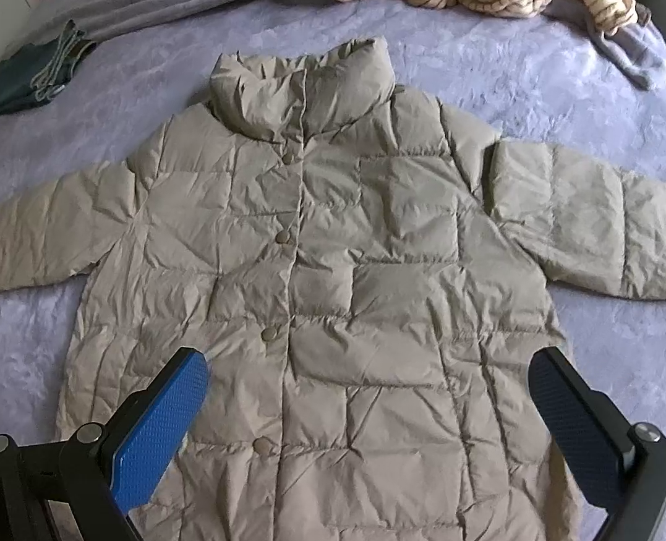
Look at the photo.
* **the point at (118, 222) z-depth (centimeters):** 41
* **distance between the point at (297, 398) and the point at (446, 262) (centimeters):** 18
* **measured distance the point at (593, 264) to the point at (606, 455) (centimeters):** 33
